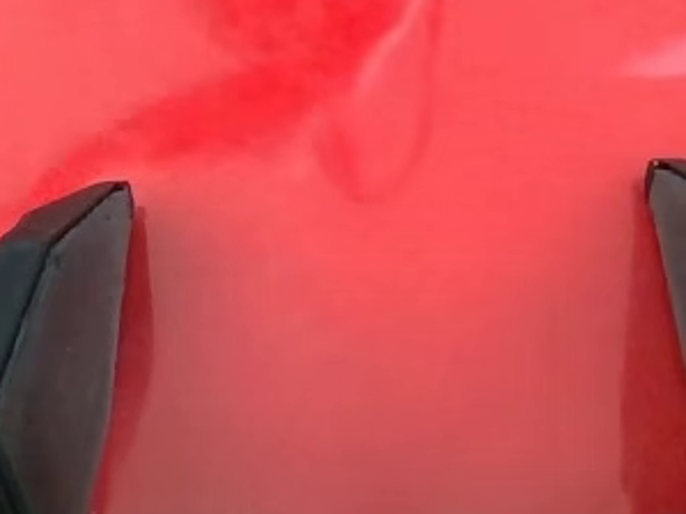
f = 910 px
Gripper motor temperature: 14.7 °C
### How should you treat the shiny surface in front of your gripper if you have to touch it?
Touch it gently and avoid dragging the fingertips across it, since a glossy finish may show scratches.

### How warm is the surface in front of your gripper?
I can't tell its temperature from a photo.

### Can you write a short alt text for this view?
Two dark gripper fingers at the left and right edges, in front of a glossy red surface that fills the view.

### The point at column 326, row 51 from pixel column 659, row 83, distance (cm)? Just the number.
5.0

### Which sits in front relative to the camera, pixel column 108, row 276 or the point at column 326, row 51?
pixel column 108, row 276

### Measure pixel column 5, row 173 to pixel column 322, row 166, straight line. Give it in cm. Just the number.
4.9

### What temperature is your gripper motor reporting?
14.7 °C

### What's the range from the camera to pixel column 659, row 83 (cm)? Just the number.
13.3

